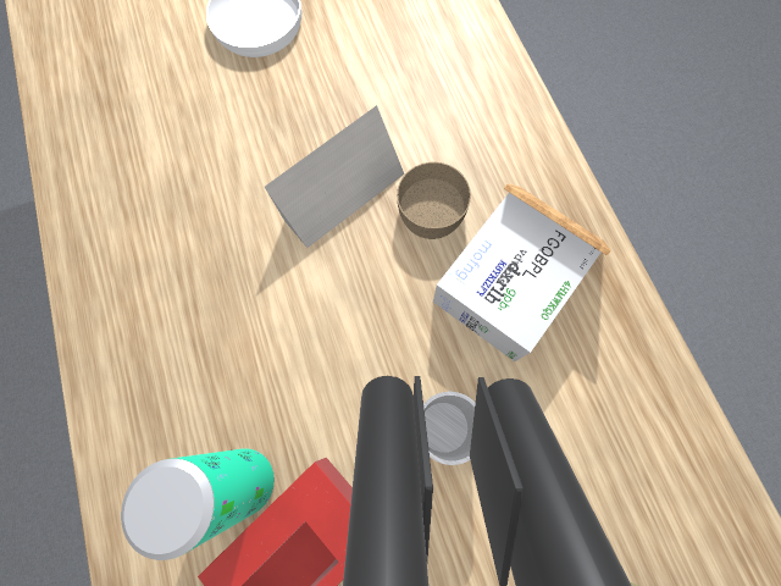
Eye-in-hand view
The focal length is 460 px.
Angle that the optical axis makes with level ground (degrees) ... 74 deg
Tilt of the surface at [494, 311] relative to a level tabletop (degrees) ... 0 deg
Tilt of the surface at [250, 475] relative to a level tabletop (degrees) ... 90 deg
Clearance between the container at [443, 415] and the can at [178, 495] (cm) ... 12.2 cm
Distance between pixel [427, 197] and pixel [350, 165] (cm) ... 7.9 cm
